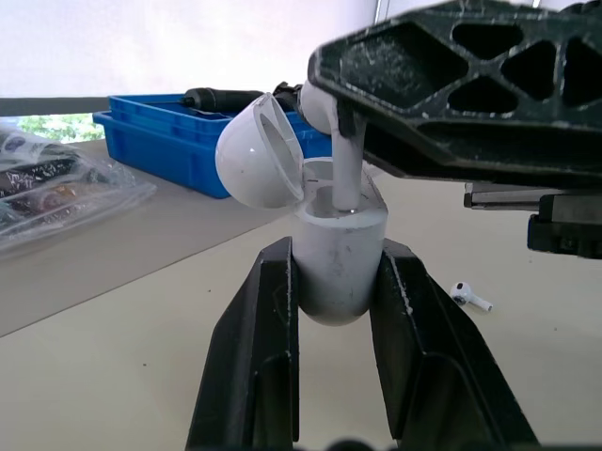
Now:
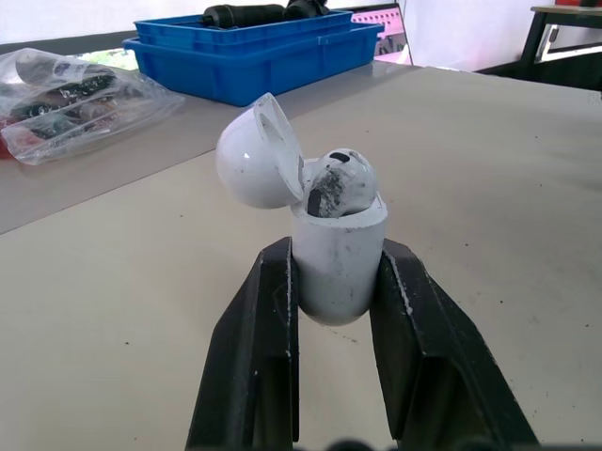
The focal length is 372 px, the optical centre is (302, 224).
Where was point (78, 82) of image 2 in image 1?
[32, 163]
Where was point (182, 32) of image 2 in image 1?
[160, 114]
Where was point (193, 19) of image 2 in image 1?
[172, 99]
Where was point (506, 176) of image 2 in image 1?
[518, 314]
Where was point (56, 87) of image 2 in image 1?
[4, 170]
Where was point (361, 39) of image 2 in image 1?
hidden
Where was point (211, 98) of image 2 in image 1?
[185, 185]
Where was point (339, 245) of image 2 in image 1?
moved
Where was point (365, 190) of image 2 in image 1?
moved
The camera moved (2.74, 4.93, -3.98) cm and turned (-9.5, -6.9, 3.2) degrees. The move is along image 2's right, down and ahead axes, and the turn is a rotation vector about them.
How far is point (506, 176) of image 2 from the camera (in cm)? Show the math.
In image 1: (518, 314)
Lens distortion: small
Corrected for the turn = (518, 314) rotated by (9.5, 6.9, -3.2) degrees = (580, 241)
Shift in x = 580 − 506 = 74 px
Pixels from centre = 580 − 302 = 278 px
Depth = (focal length × move right − pixels from centre × move ahead) ÷ shift = (372 × 2.74 − 278 × (-3.98)) ÷ 74 = (1019.28 − (-1106.44)) ÷ 74 = 2125.72 ÷ 74 = 28.7 cm
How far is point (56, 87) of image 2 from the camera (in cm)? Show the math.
In image 1: (4, 170)
Lens distortion: small
Corrected for the turn = (4, 170) rotated by (9.5, 6.9, -3.2) degrees = (59, 127)
Shift in y = 127 − 87 = 40 px
Pixels from centre = 127 − 224 = -97 px
Depth = (focal length × move down − pixels from centre × move ahead) ÷ shift = (372 × 4.93 − (-97) × (-3.98)) ÷ 40 = (1833.96 − 386.06) ÷ 40 = 1447.9 ÷ 40 = 36.2 cm
